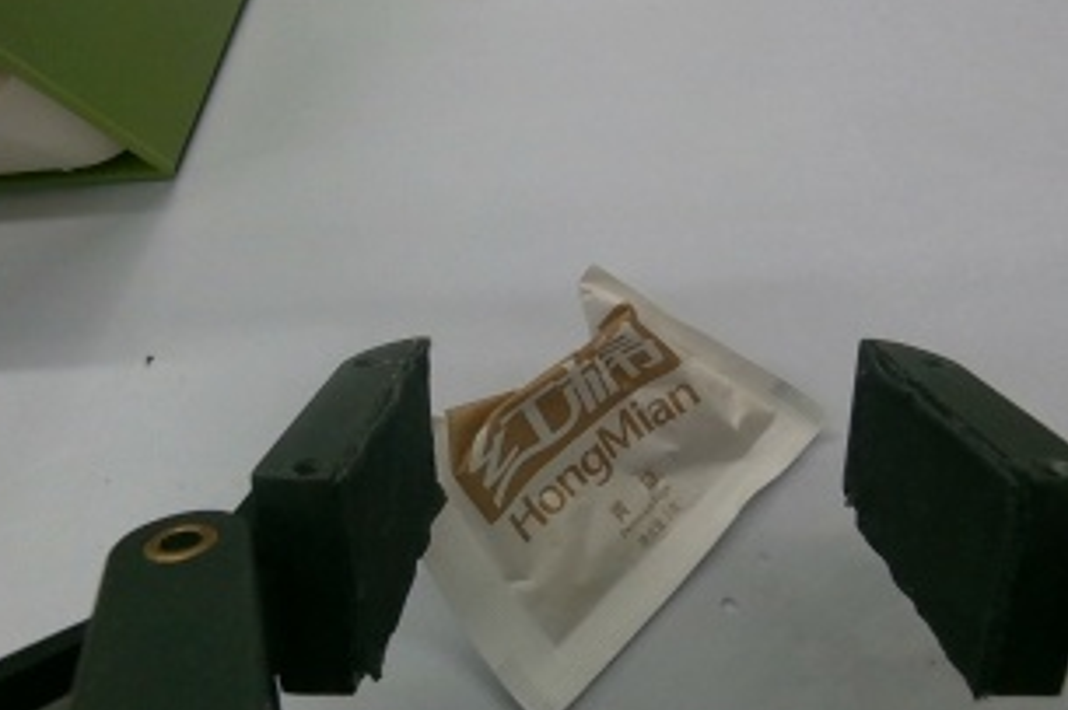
To pick up the white sachet at (611, 487), how wide is it across? Answer in a sentence.
Answer: Side to side, the width of the white sachet at (611, 487) is about 4.3 cm.
The white sachet at (611, 487) is how far from the camera? Answer in a sentence.
Answer: The image puts the white sachet at (611, 487) at a depth of 12.5 cm.
